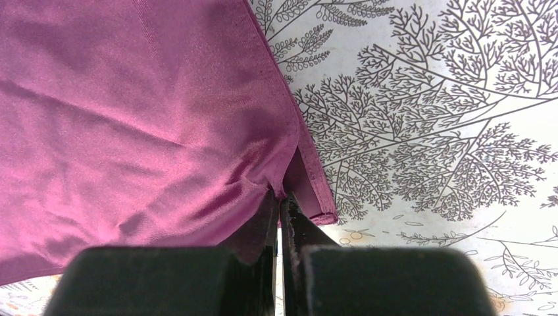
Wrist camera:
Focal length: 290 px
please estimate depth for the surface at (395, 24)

~0.097 metres

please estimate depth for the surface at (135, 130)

~0.150 metres

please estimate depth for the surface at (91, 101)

~0.145 metres

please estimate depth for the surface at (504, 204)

~0.133 metres

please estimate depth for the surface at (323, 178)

~0.145 metres

